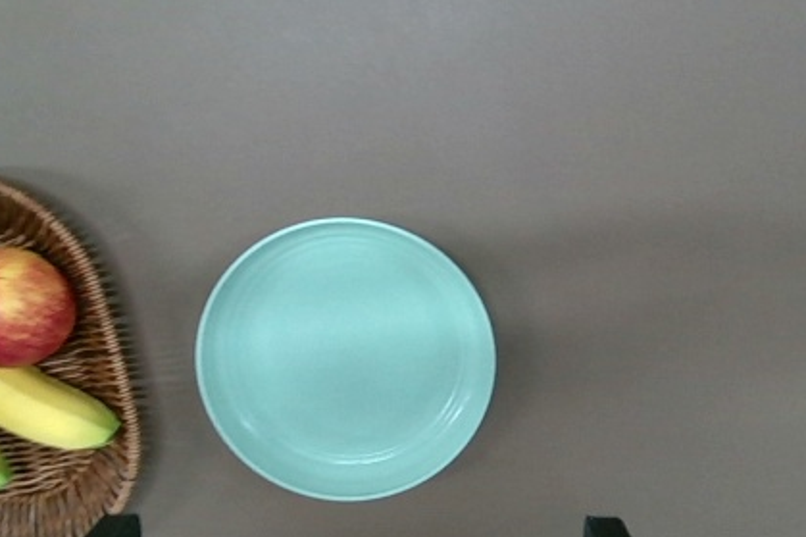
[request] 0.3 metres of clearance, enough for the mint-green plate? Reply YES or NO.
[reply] YES
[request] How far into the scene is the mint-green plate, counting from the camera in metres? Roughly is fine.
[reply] 0.52
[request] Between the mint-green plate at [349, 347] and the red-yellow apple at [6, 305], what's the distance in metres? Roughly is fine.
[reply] 0.21
